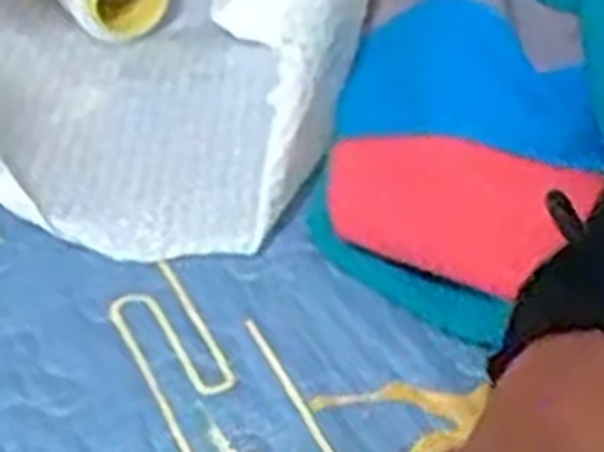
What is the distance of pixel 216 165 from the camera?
69.4cm

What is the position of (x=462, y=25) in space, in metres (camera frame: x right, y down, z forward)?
(0.073, -0.091, 0.634)

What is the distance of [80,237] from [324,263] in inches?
4.32

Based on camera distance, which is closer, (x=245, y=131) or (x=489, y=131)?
(x=489, y=131)

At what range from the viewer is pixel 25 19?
30.91 inches

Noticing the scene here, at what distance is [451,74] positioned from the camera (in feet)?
2.028

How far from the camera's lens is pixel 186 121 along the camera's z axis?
72.9cm

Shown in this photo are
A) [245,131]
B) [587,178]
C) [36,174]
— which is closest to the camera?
[587,178]

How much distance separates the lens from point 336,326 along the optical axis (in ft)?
1.997

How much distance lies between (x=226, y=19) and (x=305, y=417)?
0.963 feet

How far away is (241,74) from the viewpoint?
763mm

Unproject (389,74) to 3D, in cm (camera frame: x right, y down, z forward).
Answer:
(4.0, -7.0, 64.7)

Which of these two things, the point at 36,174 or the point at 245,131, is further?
the point at 245,131

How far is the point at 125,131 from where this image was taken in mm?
708

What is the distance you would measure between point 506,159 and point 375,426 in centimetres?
12.4

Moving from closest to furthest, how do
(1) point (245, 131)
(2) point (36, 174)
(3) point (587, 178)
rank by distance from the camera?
(3) point (587, 178) → (2) point (36, 174) → (1) point (245, 131)

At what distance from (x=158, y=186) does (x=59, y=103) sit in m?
0.081

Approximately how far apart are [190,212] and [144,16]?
19.1cm

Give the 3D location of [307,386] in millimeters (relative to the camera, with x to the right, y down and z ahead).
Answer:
(2, 67, 579)

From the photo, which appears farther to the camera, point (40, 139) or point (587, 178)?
point (40, 139)

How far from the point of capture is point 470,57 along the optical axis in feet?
2.048

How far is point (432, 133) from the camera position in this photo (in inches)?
23.93

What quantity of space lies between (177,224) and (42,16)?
0.208m
